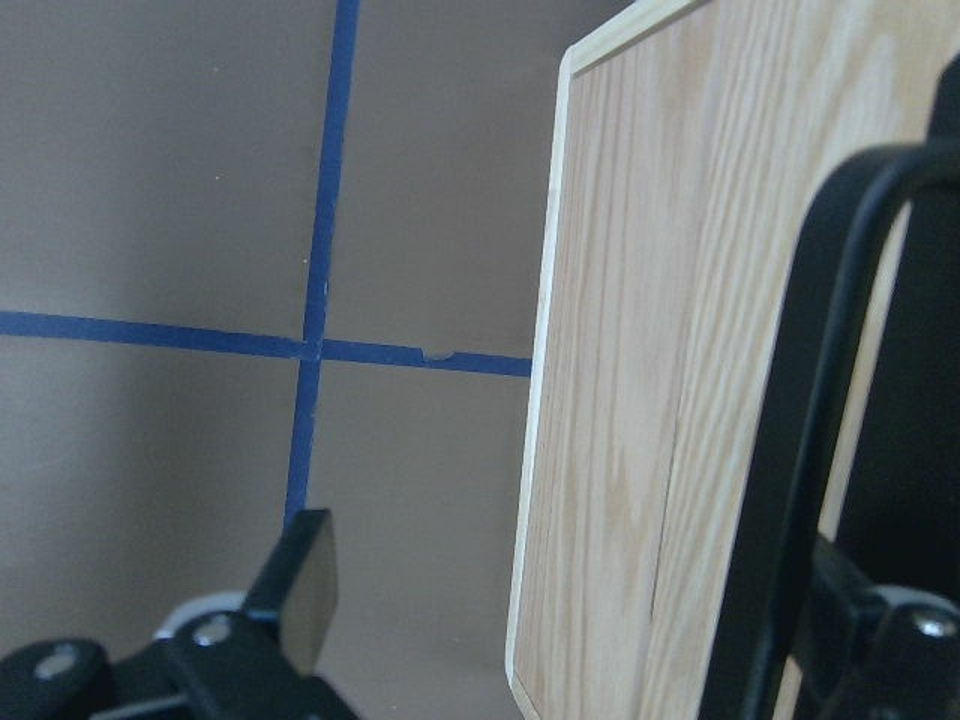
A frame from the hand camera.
- Gripper-frame vertical error to the handle at x=794, y=450? (Unit: cm) Positive means down.
= -3.3
- How much do the fingers need to go left or right to get in line with the handle at x=794, y=450? (Unit: cm) Count left as positive.
= -3.8
- distance from camera to the handle at x=794, y=450? (Unit: cm)
= 11.2
